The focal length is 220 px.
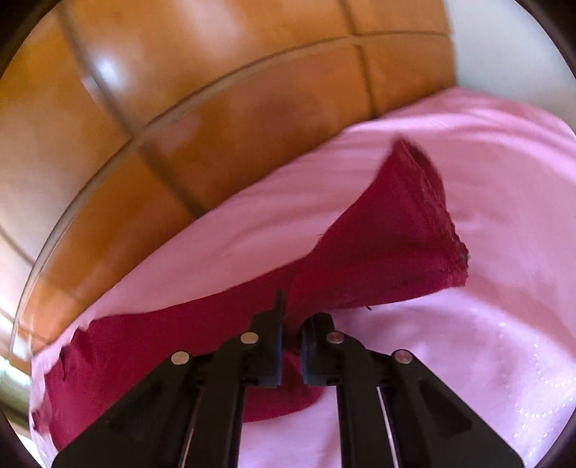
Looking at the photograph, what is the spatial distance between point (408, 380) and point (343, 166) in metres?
0.288

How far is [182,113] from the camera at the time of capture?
25.0 centimetres

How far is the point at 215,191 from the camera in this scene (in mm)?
355

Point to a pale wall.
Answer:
[504, 47]

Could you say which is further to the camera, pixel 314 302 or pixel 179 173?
pixel 179 173

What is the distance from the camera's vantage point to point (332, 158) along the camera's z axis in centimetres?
31.6

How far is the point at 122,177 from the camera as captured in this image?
263 mm

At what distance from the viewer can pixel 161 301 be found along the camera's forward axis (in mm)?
249

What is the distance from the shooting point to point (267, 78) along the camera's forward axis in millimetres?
264

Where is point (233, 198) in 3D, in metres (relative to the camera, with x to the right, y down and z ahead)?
(-0.085, -0.063, 0.341)

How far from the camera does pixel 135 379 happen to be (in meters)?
0.171

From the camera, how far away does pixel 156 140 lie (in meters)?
0.257

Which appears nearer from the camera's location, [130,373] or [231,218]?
[130,373]

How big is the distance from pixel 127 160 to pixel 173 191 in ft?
0.313

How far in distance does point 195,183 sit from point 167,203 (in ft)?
0.192

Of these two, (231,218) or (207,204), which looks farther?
(207,204)

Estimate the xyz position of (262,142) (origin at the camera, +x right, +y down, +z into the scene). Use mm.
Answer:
(-40, -154, 333)

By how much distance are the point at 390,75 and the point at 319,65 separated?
17.2cm
